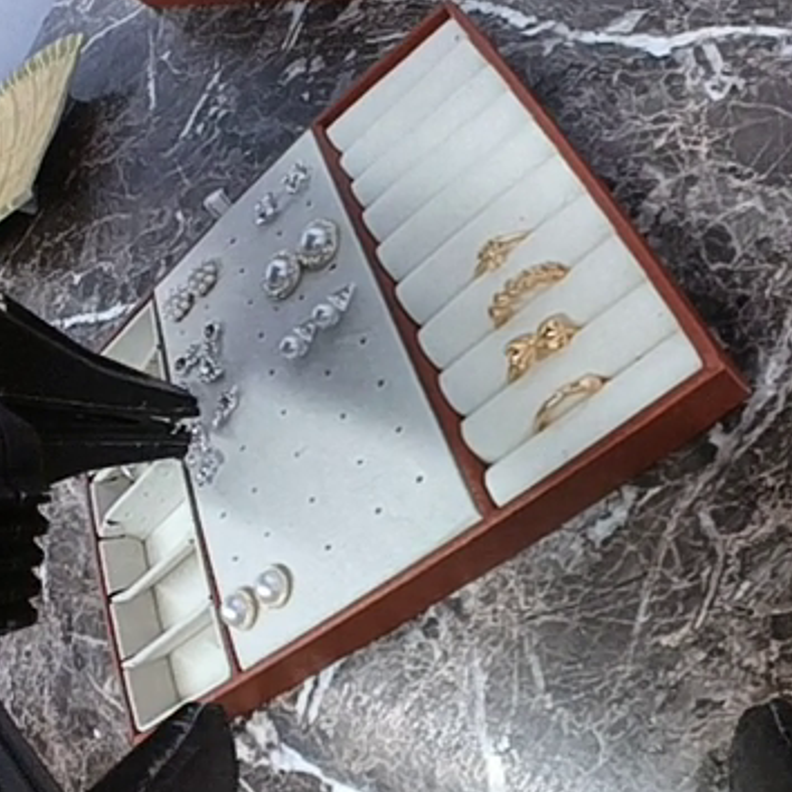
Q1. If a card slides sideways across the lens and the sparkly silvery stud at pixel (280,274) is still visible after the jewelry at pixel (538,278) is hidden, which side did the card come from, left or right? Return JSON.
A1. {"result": "right"}

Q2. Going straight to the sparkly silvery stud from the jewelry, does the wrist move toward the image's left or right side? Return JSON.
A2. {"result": "left"}

